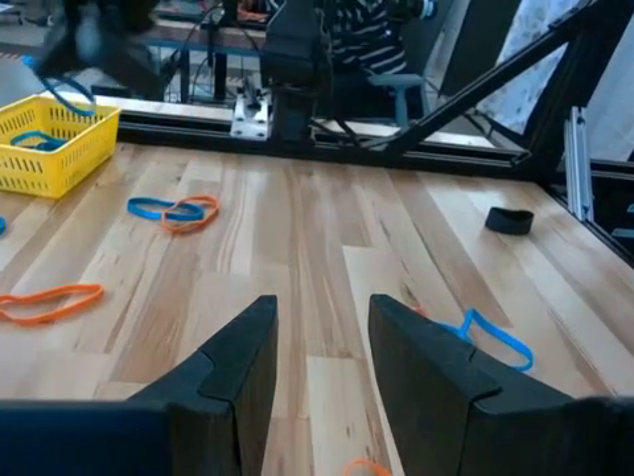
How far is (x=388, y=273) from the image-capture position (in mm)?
399

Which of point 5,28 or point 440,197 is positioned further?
point 5,28

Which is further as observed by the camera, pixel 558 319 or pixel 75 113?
pixel 75 113

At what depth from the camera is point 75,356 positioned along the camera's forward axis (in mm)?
267

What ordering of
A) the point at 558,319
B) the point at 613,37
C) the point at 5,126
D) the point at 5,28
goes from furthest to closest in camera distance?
the point at 5,28 → the point at 613,37 → the point at 5,126 → the point at 558,319

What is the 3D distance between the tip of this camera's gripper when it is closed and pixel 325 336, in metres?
0.217

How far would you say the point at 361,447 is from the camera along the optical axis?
0.250m

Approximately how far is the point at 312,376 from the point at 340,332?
48mm

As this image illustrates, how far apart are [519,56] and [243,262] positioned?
0.439m

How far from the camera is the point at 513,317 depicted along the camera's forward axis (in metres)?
0.371

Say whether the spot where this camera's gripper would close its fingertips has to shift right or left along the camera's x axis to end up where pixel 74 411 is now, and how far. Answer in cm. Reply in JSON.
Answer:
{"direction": "left", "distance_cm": 2.3}

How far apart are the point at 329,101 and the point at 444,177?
0.192m

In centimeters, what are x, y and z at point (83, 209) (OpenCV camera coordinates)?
(-23.1, -2.8, 40.8)

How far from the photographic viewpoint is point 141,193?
452 mm

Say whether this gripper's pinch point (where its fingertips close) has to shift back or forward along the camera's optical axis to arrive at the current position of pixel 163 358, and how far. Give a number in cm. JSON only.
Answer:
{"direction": "forward", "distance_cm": 16.8}

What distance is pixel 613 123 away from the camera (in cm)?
258.8

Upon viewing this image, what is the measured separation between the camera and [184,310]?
319mm

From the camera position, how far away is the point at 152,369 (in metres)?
0.270

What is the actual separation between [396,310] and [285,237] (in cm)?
33.1

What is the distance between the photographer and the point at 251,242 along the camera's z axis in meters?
0.407

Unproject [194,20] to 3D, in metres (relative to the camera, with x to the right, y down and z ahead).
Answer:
(-0.429, -0.762, 1.473)

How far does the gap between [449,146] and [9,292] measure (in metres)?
0.588

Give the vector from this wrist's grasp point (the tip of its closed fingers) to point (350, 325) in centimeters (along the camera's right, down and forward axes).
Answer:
(2.3, 4.8, 22.4)

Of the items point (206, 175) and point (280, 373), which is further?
point (206, 175)

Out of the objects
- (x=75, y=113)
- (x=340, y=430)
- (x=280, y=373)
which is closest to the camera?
(x=340, y=430)

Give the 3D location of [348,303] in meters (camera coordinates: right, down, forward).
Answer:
(0.025, 0.054, 0.354)

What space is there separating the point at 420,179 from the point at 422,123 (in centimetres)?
7.5
